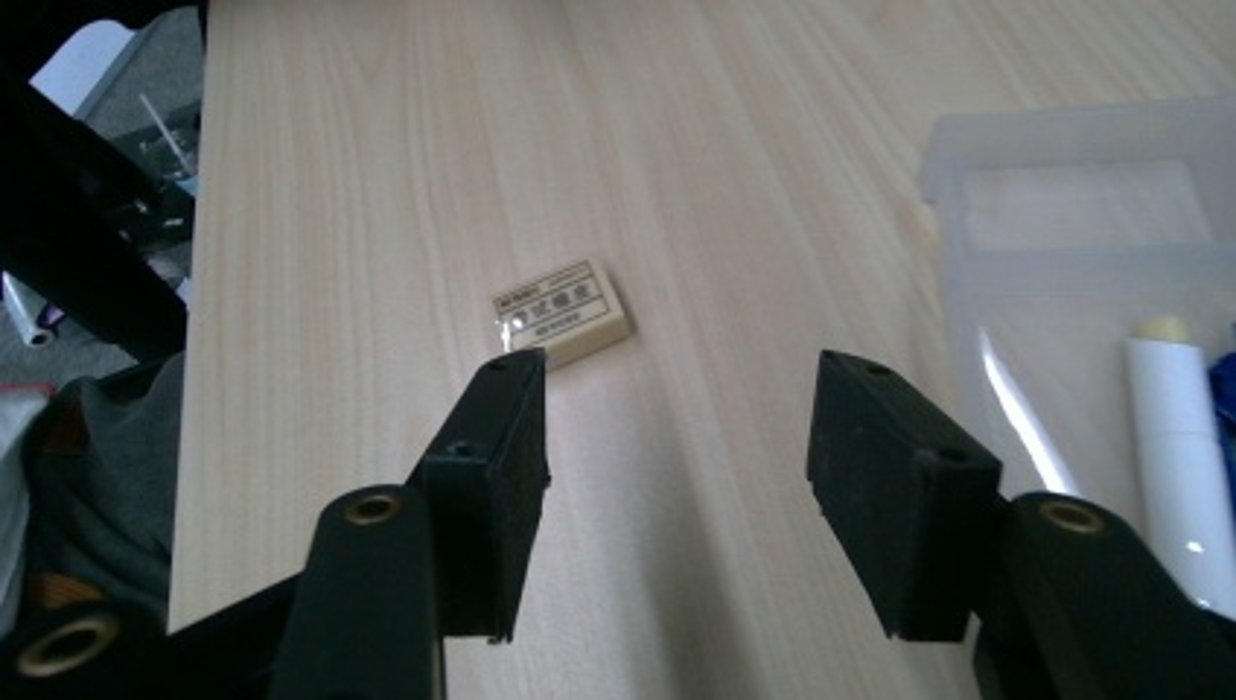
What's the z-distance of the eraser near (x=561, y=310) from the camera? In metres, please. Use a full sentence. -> Relative to the camera, the eraser near (x=561, y=310) sits at a depth of 0.166 m.
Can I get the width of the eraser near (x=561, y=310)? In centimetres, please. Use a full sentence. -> To grasp the eraser near (x=561, y=310), the gripper must open about 3.2 cm.
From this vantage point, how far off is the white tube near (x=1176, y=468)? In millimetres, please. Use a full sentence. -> From the lens, the white tube near (x=1176, y=468) is about 129 mm away.
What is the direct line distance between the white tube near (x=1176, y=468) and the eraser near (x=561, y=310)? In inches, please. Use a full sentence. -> The estimated distance from the eraser near (x=561, y=310) to the white tube near (x=1176, y=468) is 5.5 in.
